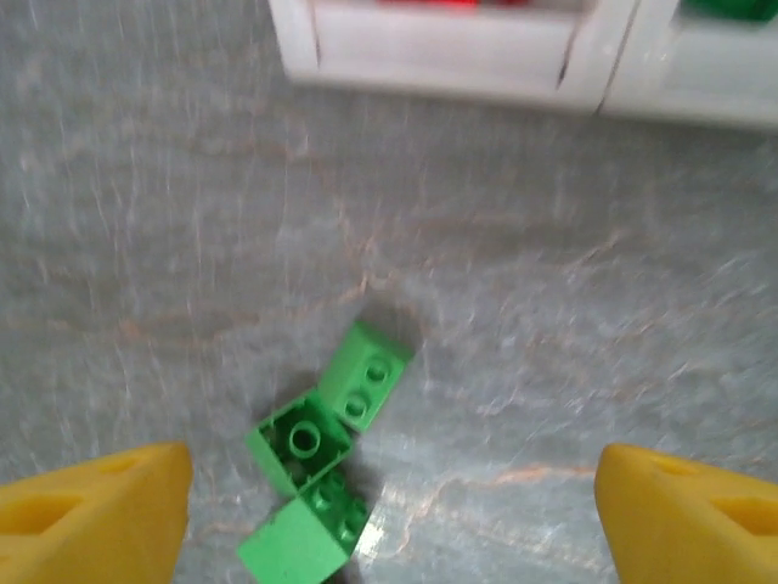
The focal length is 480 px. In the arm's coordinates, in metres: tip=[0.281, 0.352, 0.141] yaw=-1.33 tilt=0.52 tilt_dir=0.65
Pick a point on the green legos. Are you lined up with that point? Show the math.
Green legos: pixel (328, 450)
Going straight down, the gripper lands at: (454, 374)
Offset right in the picture ~ -0.053 m
Offset up in the picture ~ -0.032 m
Picture right, in the arm's axes = (cos(yaw), sin(yaw)) = (cos(-1.33), sin(-1.33)) = (0.238, -0.971)
Picture up, in the arm's axes = (-sin(yaw), cos(yaw)) = (0.971, 0.238)
Move = offset right * picture right + offset up * picture up = -0.053 * (0.238, -0.971) + (-0.032) * (0.971, 0.238) = (-0.044, 0.044) m
Target = tip + move = (0.281, 0.352) + (-0.044, 0.044) = (0.237, 0.396) m
Length of the move = sqrt((-0.044)**2 + 0.044**2) = 0.062 m
Lined up (within 0.02 m)? 0.062 >= 0.02, so no
